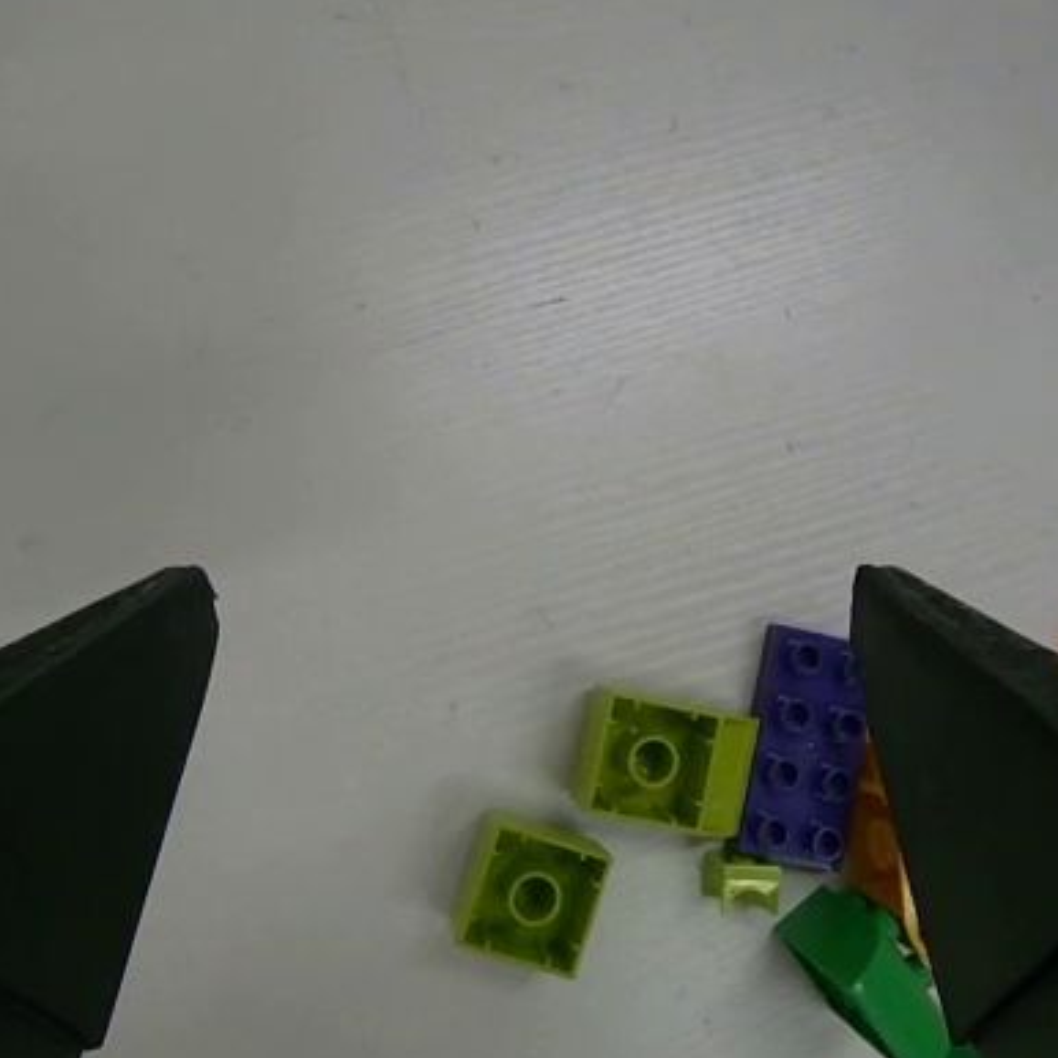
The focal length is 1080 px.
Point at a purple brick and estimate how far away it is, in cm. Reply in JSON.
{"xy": [812, 683], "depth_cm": 29.9}
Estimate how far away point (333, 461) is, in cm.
28.8
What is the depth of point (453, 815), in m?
0.285
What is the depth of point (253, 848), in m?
0.275
